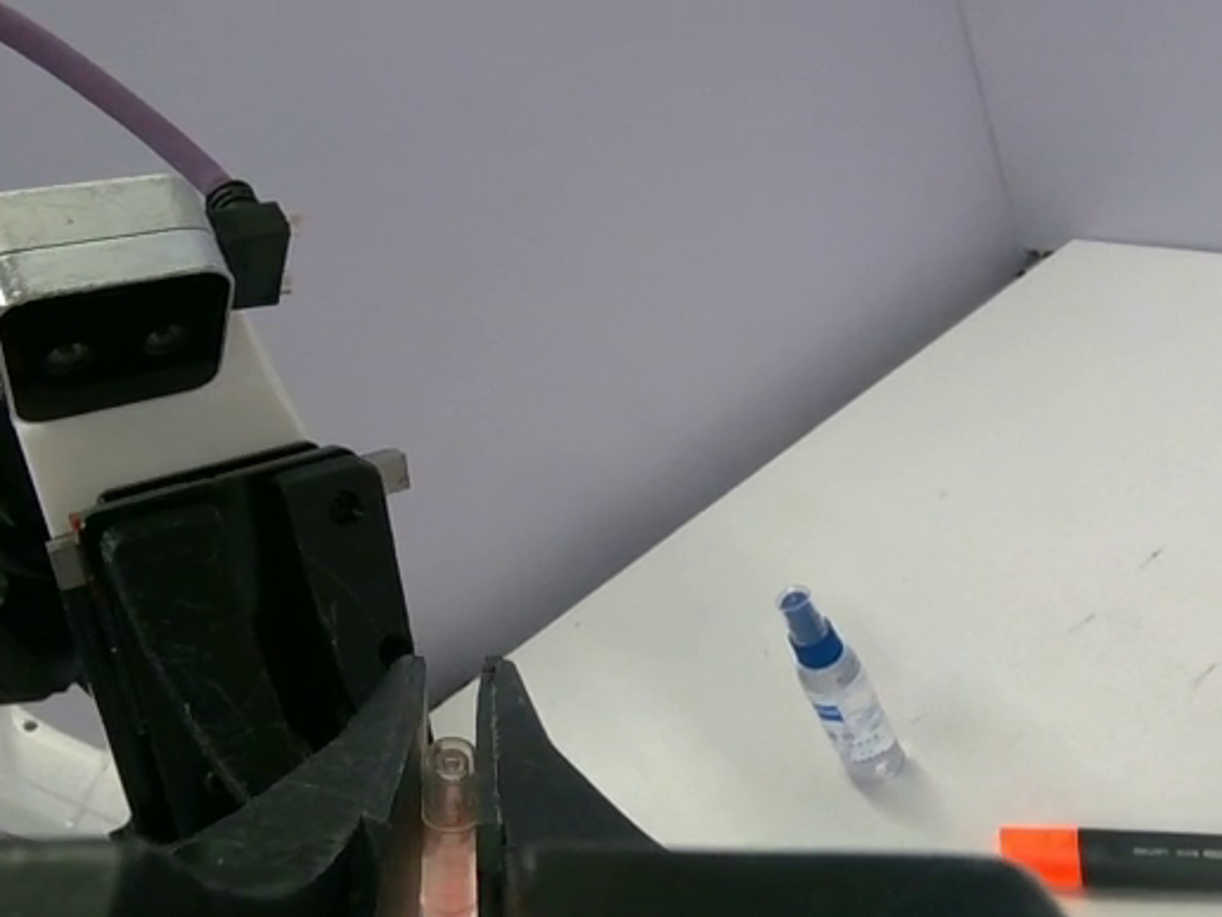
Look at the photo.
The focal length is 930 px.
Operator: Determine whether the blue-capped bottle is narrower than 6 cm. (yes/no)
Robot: yes
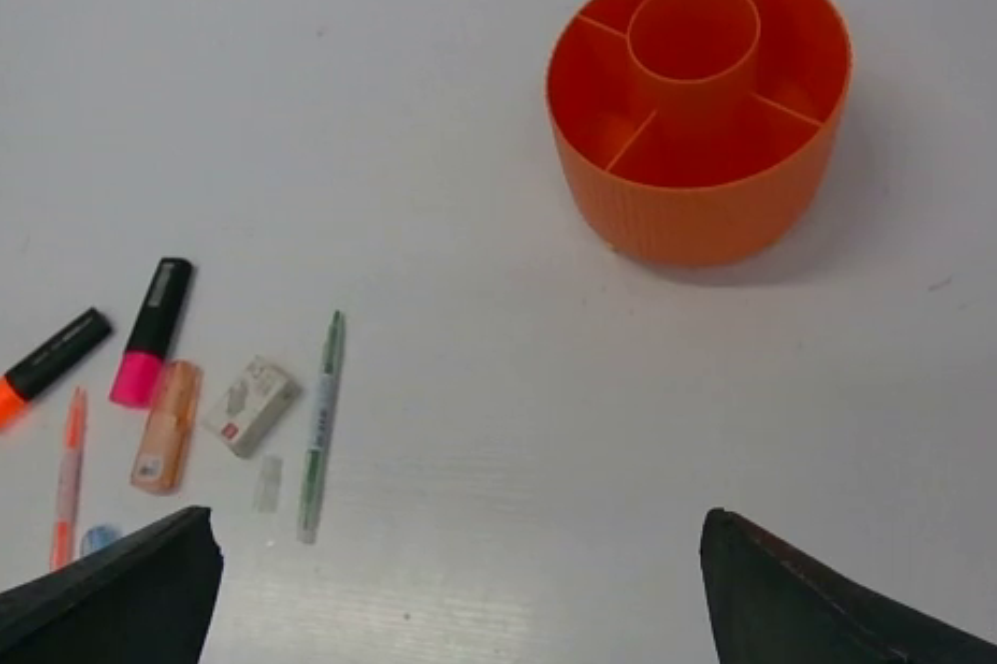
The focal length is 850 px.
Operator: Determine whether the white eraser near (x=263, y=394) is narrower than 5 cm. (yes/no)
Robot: yes
